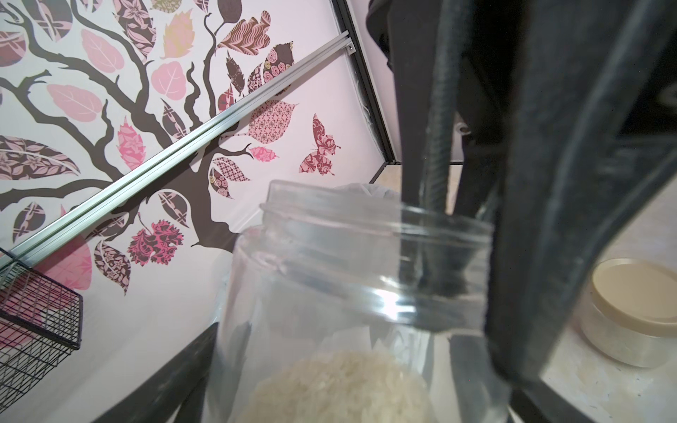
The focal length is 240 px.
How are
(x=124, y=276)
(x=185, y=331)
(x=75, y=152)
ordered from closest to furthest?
(x=75, y=152) < (x=124, y=276) < (x=185, y=331)

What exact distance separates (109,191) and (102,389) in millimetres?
324

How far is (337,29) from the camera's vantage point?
0.734 metres

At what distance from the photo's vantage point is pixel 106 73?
1.242 ft

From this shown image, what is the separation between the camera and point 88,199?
36.0cm

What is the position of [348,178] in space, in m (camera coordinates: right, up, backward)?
(0.026, 0.086, -0.852)

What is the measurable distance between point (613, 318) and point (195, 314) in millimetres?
680

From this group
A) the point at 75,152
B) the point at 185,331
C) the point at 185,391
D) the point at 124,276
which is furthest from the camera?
the point at 185,331

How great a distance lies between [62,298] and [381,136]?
90.4 centimetres

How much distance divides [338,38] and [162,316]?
2.577ft

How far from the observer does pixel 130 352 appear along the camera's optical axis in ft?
1.411

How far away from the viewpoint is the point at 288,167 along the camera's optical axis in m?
0.664

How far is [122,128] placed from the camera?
1.308ft

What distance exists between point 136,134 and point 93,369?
0.379 metres

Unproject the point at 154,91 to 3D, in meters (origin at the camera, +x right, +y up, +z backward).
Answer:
(-0.339, 0.190, -0.427)

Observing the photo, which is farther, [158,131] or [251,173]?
[251,173]

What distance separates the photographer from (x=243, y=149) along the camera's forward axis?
1.851ft

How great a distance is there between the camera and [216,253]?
0.534m

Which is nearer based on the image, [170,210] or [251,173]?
[170,210]

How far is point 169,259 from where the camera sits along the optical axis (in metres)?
0.466

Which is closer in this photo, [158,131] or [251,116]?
[158,131]

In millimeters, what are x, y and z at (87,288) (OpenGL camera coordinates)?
(-414, -131, -384)

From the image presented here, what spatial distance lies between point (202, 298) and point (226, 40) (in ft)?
1.736
